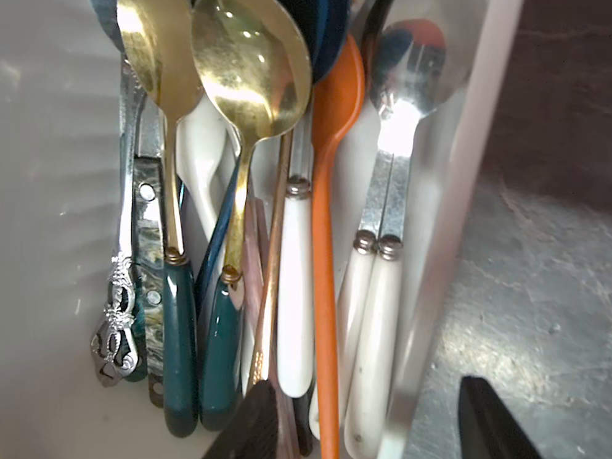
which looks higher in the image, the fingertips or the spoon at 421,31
The spoon at 421,31

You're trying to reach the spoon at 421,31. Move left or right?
Right

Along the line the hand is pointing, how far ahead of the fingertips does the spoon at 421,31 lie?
~7.8 cm

